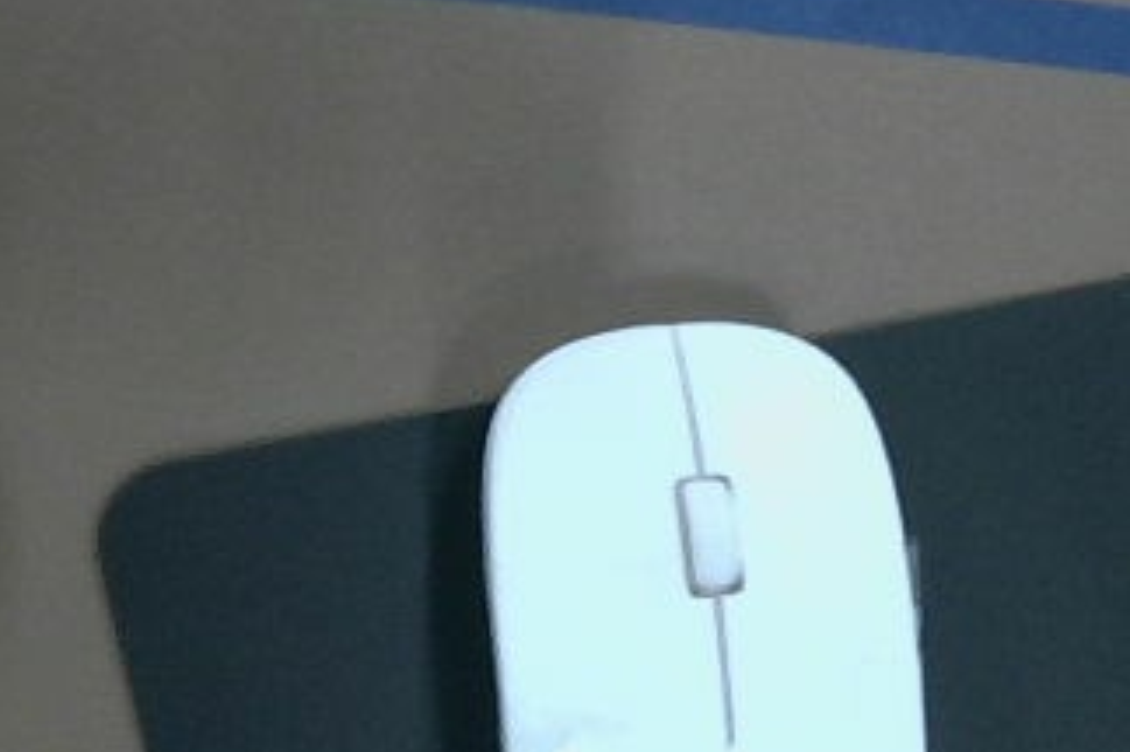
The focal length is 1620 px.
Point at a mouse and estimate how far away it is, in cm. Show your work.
Pixel: (701, 718)
Endpoints: (501, 738), (922, 699)
Apparent size = sqrt((922 - 501)**2 + (738 - 699)**2) = 423 px
Real size ~ 5.6 cm
Depth = focal length * real size / apparent size = 1620 * 5.6 / 423 = 21.4 cm
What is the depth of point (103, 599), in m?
0.207
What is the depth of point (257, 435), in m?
0.210
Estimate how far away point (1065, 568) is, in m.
0.245
